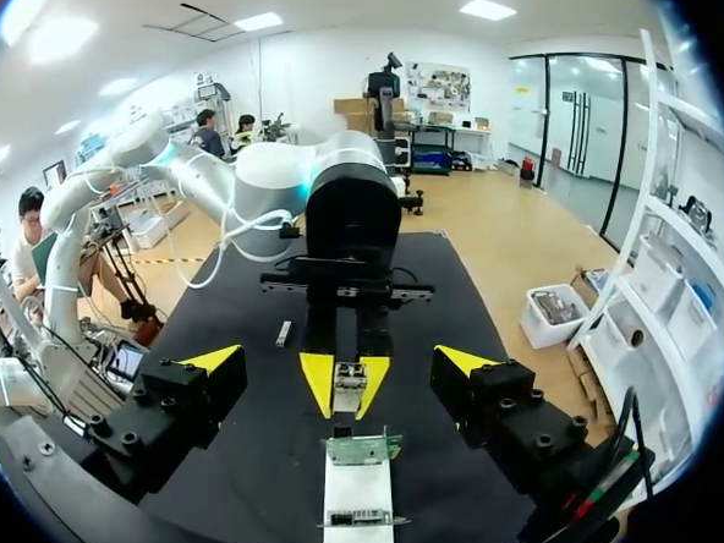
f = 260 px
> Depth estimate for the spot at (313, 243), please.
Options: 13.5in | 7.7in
7.7in
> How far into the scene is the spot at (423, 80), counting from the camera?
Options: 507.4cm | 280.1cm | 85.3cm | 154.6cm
280.1cm
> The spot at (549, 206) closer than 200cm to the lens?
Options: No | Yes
No
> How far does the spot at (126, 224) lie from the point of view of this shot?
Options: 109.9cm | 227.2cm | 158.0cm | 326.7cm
227.2cm
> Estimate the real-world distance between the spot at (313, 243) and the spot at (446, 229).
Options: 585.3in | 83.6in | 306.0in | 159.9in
83.6in
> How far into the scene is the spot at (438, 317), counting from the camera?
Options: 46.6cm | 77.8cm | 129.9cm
46.6cm
